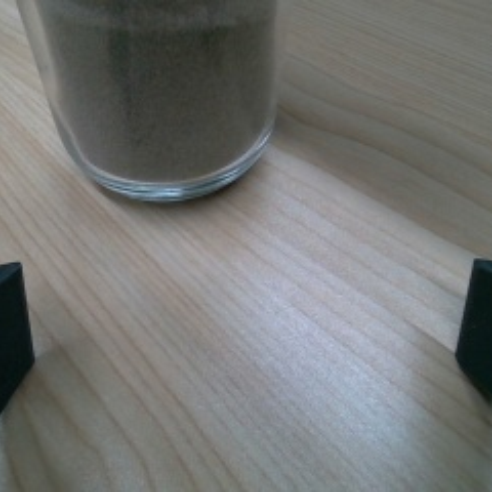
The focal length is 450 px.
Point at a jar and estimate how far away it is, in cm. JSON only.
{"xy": [158, 66], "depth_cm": 11.0}
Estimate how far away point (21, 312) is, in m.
0.086
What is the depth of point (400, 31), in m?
0.222
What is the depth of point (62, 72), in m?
0.118
